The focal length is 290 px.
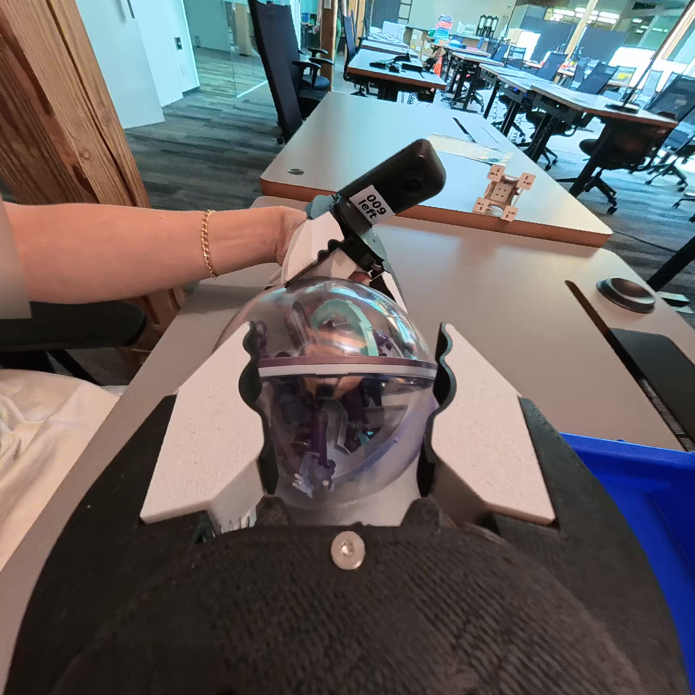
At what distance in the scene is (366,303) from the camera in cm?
16.6

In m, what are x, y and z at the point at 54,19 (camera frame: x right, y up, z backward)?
(-0.476, 0.531, -0.473)

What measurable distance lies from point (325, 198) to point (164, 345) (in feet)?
0.75

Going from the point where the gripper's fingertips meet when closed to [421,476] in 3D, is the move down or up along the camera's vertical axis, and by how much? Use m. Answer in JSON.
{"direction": "down", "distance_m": 0.051}

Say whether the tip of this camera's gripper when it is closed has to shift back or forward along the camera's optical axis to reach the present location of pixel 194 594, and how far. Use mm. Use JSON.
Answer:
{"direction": "back", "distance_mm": 108}

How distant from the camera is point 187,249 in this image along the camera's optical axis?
28.9 centimetres

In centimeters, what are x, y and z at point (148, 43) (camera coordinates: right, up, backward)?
(-216.9, 332.3, -318.5)

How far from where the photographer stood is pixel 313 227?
202 mm

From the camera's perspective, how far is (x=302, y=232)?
0.20m

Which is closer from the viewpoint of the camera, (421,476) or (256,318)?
(421,476)

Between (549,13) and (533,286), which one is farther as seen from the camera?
(549,13)

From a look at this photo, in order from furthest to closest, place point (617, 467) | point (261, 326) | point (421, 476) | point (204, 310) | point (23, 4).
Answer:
point (23, 4) > point (204, 310) > point (617, 467) > point (261, 326) > point (421, 476)

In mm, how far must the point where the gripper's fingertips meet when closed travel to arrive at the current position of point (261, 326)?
48

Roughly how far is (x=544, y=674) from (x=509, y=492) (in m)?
0.03

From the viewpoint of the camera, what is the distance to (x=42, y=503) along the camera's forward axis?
0.818 feet

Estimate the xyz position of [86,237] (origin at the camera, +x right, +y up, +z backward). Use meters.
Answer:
(-0.237, 0.100, -0.266)

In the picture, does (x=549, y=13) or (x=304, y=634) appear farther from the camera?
(x=549, y=13)

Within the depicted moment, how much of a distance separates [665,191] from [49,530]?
19.248 feet

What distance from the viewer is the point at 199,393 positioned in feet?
0.29

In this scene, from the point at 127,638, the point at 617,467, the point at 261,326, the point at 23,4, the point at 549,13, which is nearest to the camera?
the point at 127,638

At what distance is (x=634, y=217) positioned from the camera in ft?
9.72

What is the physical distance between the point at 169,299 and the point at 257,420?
3.214ft

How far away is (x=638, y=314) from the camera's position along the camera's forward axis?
479mm

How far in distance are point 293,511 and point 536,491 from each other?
0.692 ft

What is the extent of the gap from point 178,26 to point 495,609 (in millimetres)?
5847

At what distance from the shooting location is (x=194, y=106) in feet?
12.35

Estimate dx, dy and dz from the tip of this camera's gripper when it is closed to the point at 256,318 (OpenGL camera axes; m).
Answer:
(-0.052, 0.002, -0.013)
